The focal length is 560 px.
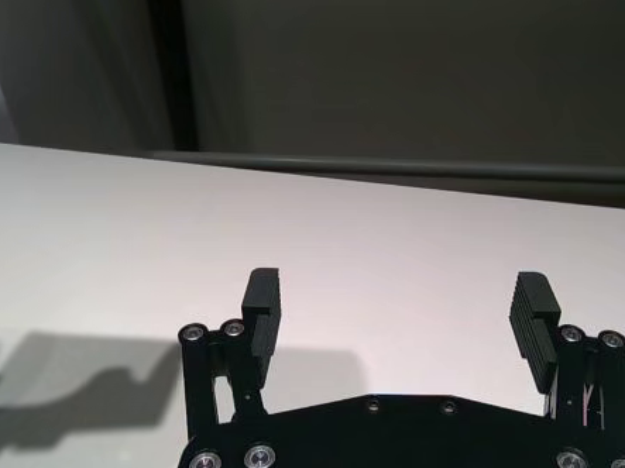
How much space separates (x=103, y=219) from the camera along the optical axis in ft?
1.449

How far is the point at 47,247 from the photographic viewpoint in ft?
1.345

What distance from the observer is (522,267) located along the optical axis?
0.360 m

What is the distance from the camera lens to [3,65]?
2.043 feet

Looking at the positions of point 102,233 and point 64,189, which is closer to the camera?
point 102,233

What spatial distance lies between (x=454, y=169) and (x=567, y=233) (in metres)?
0.380

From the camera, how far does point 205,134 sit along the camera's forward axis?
1.037 m

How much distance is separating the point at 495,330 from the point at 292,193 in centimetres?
21.0

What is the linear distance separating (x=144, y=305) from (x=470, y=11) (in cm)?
69.6

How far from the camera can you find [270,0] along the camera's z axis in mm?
866

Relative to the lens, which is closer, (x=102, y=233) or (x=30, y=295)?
(x=30, y=295)

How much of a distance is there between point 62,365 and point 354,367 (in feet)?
0.513

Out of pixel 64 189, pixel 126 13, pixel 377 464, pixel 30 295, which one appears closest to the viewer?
pixel 377 464

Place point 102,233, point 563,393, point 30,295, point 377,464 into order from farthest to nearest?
point 102,233 → point 30,295 → point 563,393 → point 377,464

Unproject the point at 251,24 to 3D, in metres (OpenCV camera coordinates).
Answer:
(-0.096, -0.336, 0.892)

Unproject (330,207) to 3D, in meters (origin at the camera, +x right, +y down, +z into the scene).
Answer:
(0.015, -0.021, 0.437)

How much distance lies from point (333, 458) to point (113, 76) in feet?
2.759

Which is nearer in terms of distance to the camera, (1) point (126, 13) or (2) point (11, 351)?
(2) point (11, 351)

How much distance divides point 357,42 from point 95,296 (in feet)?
2.149

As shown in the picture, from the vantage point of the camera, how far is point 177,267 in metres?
0.382

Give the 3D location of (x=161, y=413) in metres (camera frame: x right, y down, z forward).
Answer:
(-0.073, 0.087, 0.279)

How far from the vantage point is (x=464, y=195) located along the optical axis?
0.445 metres

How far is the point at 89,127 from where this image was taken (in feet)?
2.588
